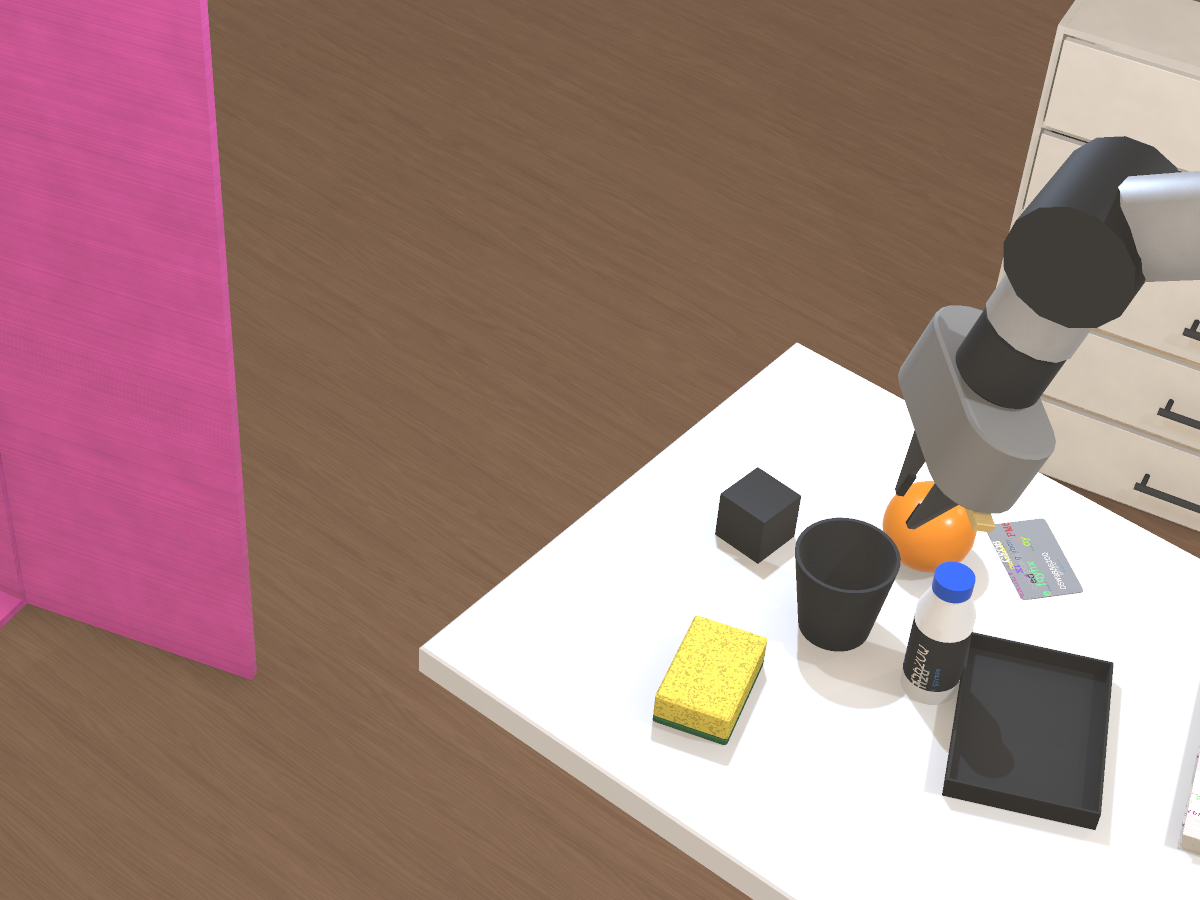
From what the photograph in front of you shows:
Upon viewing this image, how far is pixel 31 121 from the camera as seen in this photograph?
7.453 ft

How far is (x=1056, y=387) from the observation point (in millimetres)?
3035

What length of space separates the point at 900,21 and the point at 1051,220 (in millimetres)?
3130

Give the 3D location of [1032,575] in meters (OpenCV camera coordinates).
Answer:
(0.351, 0.102, 1.715)

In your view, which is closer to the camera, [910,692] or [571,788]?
[910,692]

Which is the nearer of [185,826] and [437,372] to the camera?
[185,826]

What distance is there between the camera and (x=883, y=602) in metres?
1.62

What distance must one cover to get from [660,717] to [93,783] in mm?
1271

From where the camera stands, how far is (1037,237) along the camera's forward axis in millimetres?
1081

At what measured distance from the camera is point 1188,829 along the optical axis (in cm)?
151.2

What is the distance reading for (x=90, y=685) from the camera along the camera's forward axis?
274.3cm

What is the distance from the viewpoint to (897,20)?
4099 millimetres

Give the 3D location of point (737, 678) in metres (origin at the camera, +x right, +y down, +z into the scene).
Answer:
(0.102, 0.170, 1.574)

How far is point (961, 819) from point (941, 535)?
242 millimetres

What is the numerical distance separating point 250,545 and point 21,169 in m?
0.78

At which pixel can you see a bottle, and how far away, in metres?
(940, 636), 1.556 metres

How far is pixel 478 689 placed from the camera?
1.59 m

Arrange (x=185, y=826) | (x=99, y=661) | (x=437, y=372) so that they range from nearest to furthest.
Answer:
(x=185, y=826)
(x=99, y=661)
(x=437, y=372)

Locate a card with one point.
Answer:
(1034, 559)
